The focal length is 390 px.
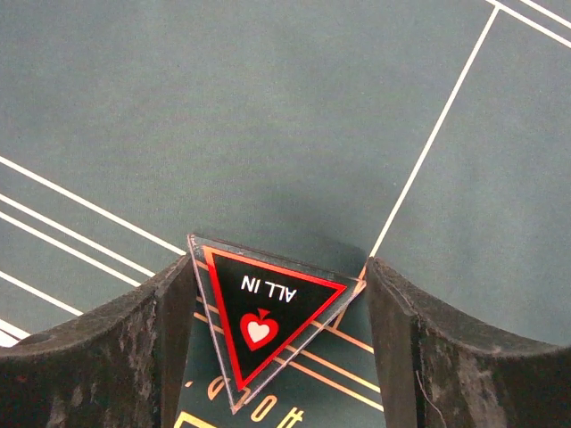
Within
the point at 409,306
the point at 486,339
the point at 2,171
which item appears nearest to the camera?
the point at 486,339

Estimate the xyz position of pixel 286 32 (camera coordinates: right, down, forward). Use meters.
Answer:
(0.001, -0.072, 0.153)

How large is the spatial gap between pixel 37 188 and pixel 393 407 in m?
0.15

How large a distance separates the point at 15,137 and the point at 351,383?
6.40 inches

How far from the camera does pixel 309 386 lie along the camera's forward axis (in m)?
0.15

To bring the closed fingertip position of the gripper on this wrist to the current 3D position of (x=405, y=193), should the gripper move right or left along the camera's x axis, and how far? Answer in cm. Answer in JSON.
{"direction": "right", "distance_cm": 4.8}

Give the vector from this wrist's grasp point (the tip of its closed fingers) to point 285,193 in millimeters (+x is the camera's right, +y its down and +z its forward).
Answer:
(0, -28, 3)

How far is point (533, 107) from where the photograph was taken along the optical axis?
0.15 metres

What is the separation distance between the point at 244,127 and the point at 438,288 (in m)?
0.10

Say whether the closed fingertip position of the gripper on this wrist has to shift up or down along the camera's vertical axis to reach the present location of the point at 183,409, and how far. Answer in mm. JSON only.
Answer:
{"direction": "down", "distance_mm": 57}

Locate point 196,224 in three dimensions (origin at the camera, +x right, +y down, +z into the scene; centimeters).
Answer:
(-3.4, 0.4, 15.2)

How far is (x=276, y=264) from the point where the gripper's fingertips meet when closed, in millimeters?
4

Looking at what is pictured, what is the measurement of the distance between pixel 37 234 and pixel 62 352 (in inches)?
4.17

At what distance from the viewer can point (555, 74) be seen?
154 millimetres

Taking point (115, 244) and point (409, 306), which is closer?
point (409, 306)

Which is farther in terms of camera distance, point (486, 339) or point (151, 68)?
point (151, 68)

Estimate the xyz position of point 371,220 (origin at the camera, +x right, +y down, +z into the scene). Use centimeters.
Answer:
(3.4, 0.3, 15.2)

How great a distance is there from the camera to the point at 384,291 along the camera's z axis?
112 mm

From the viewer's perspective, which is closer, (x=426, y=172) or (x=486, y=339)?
(x=486, y=339)

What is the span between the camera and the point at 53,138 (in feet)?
0.50

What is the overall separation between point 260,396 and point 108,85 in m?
0.14

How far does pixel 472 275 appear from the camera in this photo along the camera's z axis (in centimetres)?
15.3

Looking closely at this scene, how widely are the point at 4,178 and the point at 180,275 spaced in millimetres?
86

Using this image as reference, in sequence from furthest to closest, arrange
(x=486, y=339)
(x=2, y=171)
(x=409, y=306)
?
(x=2, y=171) → (x=409, y=306) → (x=486, y=339)

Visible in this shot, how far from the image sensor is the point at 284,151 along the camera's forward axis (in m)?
0.15

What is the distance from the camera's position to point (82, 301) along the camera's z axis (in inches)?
5.95

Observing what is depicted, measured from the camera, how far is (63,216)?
15.1cm
